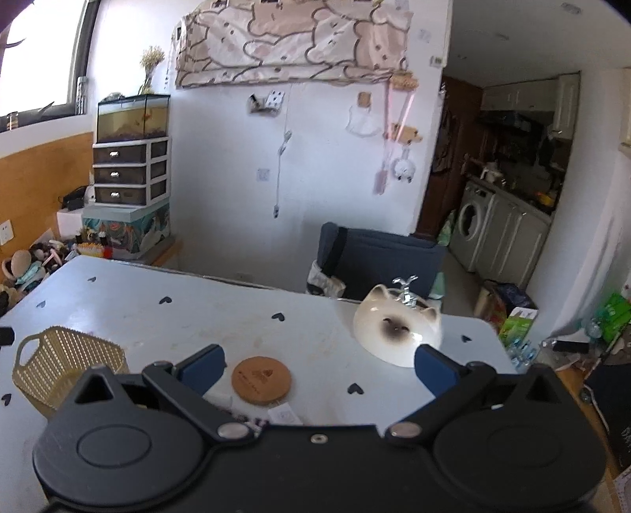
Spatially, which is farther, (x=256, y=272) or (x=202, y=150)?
(x=256, y=272)

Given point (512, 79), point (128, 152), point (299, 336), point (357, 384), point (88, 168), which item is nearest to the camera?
point (357, 384)

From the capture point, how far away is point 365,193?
1.182m

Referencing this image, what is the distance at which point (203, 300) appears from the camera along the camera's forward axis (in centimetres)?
60.2

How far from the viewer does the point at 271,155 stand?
3.733ft

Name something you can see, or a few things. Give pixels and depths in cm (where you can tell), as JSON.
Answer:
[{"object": "basket", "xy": [67, 363]}, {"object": "coaster", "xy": [261, 380], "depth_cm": 44.0}, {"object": "dark blue chair", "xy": [379, 257], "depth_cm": 82.9}, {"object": "white packet", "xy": [285, 415], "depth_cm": 37.1}, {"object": "white cat-faced ceramic bowl", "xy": [396, 334], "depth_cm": 48.9}]

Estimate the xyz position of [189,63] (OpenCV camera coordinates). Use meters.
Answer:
(-0.553, -0.878, 0.893)

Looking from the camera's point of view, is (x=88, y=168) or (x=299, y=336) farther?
(x=88, y=168)

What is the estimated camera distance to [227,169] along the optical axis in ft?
3.860

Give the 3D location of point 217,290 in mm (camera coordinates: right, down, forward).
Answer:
(-240, 38, 642)

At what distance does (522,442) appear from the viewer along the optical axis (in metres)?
0.043

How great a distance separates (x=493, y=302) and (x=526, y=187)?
55.25 inches

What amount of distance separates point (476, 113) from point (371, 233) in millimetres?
2910

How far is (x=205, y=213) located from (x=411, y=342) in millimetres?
1133

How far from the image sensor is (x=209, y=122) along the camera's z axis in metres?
1.068

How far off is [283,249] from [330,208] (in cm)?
28.8

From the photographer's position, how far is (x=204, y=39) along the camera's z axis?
0.852 meters

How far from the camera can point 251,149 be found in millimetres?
1127
